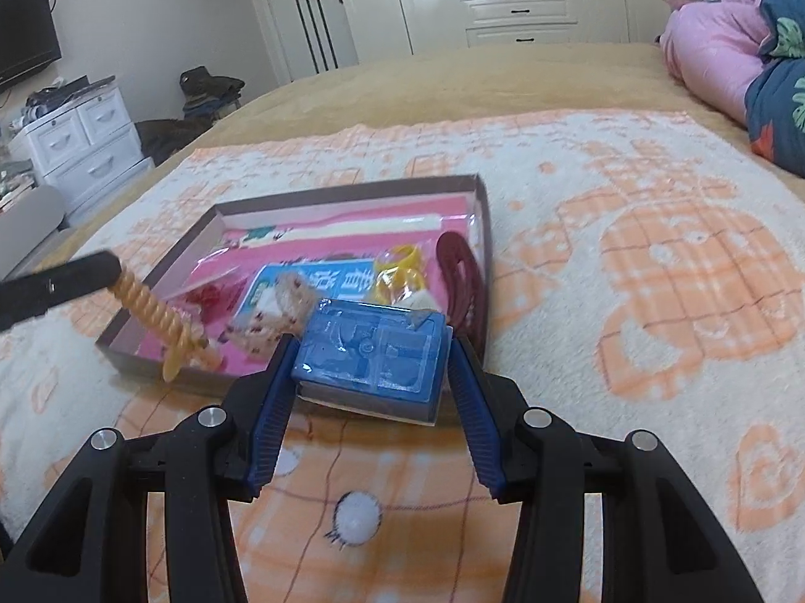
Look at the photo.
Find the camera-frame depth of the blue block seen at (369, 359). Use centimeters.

10.0

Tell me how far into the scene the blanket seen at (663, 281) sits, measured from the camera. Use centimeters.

21.5

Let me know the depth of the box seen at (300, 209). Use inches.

15.6

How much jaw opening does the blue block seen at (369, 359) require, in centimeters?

4.2

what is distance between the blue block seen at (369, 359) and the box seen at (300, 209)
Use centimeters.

31.4

